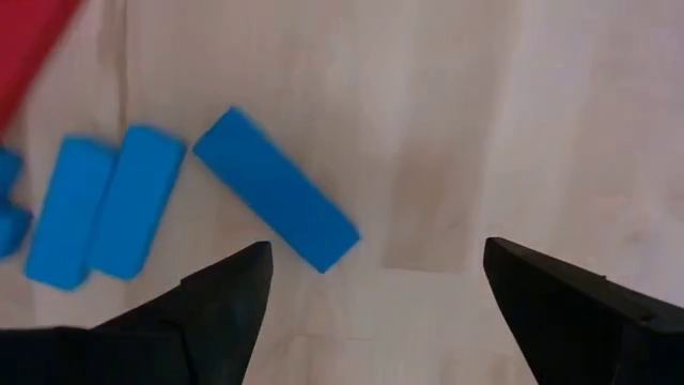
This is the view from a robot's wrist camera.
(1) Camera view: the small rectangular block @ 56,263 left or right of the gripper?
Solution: Easy: left.
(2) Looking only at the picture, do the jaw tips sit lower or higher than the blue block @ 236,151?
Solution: The jaw tips are lower in the picture.
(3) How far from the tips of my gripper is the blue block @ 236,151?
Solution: 0.088 meters, roughly.
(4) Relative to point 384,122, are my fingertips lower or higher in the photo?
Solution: The fingertips are lower in the photo.
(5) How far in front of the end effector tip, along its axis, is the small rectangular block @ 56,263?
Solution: Approx. 0.046 meters.
